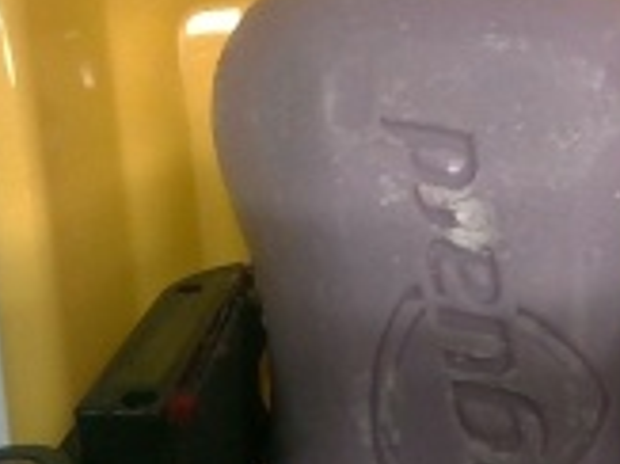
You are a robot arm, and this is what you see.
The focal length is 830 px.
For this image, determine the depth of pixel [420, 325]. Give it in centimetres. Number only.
7.1
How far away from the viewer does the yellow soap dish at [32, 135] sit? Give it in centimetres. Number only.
8.5
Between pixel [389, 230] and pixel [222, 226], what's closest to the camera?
pixel [389, 230]
